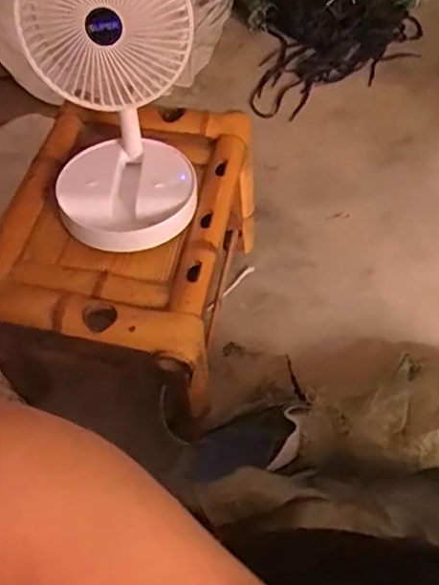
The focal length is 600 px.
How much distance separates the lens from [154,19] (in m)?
0.53

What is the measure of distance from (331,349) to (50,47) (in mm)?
563

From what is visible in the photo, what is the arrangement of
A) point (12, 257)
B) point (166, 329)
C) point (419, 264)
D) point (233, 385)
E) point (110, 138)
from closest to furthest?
point (166, 329) < point (12, 257) < point (110, 138) < point (233, 385) < point (419, 264)

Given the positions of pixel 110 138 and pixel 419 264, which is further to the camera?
pixel 419 264

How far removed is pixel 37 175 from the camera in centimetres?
73.4

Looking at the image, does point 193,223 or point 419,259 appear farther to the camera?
point 419,259

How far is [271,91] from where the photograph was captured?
1.22 metres

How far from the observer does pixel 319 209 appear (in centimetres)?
103.5

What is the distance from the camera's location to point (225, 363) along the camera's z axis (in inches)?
34.57

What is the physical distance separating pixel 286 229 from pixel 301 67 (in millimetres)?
434

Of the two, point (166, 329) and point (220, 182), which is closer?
point (166, 329)

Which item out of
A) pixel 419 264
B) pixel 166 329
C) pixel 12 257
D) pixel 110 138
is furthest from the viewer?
pixel 419 264

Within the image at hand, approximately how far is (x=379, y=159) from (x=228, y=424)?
0.57 m

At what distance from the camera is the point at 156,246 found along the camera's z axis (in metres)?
0.67

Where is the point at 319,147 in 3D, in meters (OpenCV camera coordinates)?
(0.184, -0.266, 1.106)

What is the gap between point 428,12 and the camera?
1381 mm

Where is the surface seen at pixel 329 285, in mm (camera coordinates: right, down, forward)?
(166, -12, 926)

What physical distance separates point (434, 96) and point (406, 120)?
9.6 cm

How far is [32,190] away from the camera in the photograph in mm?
726

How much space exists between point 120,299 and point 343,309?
397 mm

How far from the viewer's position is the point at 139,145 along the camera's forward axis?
727 mm

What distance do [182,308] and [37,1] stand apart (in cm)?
32.8

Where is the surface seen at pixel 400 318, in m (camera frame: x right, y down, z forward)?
(0.267, 0.038, 0.915)
